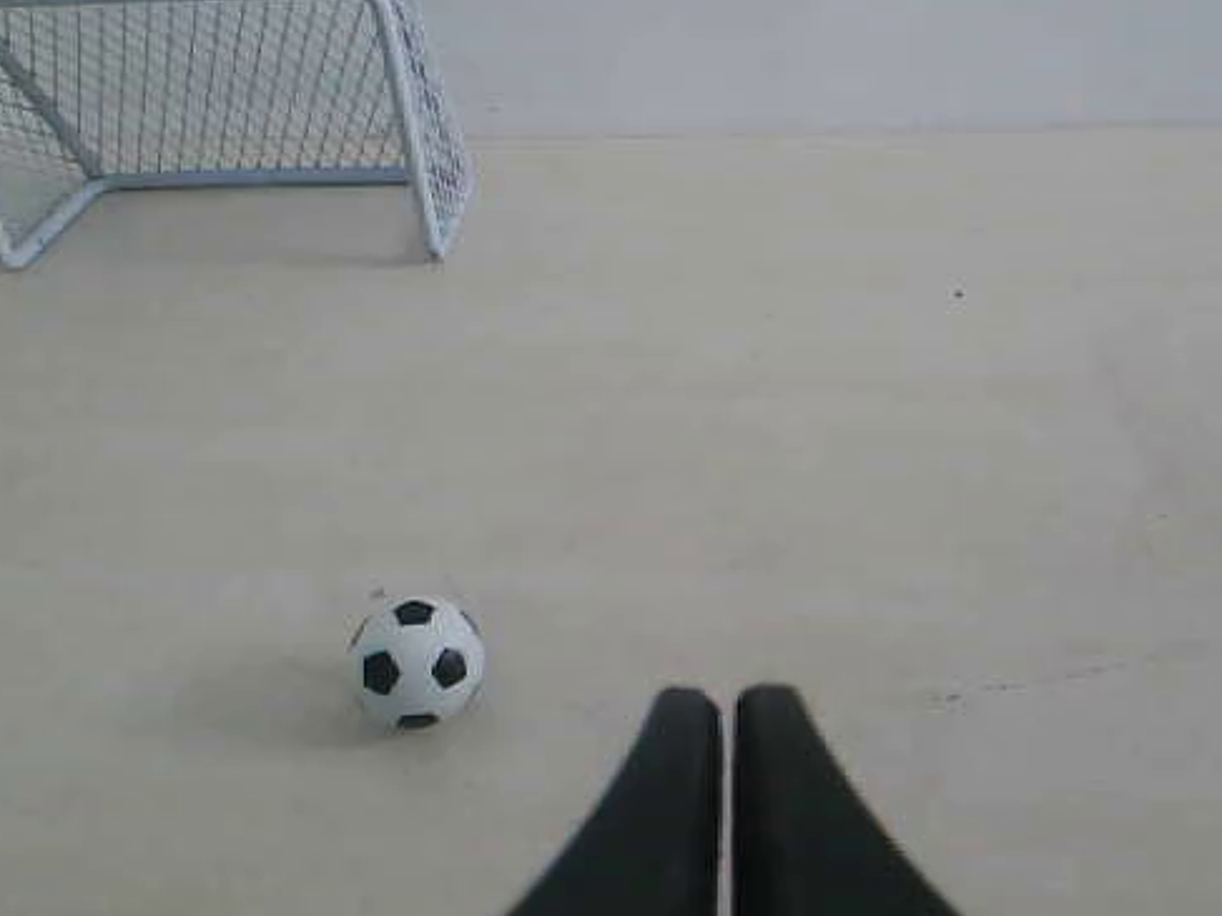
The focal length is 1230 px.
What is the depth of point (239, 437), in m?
0.463
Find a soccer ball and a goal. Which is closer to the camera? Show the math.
Soccer ball: at (415, 658), depth: about 32.5 cm
Goal: at (222, 106), depth: about 66.4 cm
Depths: 32.5 < 66.4
Closer: soccer ball
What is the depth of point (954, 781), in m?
0.321
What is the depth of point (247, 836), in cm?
31.8
